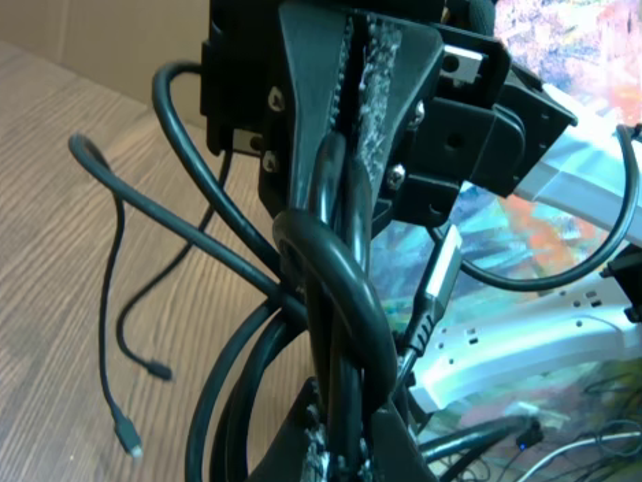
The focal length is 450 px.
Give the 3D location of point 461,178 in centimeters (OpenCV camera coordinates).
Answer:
(5.4, -2.4, 16.5)

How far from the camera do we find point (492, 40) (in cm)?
14.6

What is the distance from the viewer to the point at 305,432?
0.227ft

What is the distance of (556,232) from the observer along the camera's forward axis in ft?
3.276

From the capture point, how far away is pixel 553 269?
3.487 feet

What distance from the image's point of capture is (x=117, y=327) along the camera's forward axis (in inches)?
19.62

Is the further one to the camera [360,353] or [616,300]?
[616,300]

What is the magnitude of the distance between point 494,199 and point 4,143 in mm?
873

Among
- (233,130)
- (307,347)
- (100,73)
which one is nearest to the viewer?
(233,130)

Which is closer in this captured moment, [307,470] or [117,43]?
[307,470]

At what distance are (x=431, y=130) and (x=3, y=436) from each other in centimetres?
43.3

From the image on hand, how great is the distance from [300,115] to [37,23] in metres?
0.878

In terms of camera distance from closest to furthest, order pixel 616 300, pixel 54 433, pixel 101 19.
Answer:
pixel 616 300 < pixel 54 433 < pixel 101 19

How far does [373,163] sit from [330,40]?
43mm

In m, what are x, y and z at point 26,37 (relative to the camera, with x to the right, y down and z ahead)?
(-0.496, -0.345, 0.788)

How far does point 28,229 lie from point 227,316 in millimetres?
252

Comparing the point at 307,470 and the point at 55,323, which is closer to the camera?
the point at 307,470

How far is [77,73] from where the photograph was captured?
81.4 cm

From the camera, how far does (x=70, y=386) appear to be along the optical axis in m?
0.437

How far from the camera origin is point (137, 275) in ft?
1.845

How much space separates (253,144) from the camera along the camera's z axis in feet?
0.561

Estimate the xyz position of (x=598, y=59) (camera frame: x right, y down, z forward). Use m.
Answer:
(0.503, -0.328, 0.765)

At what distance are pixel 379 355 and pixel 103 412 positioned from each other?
441mm
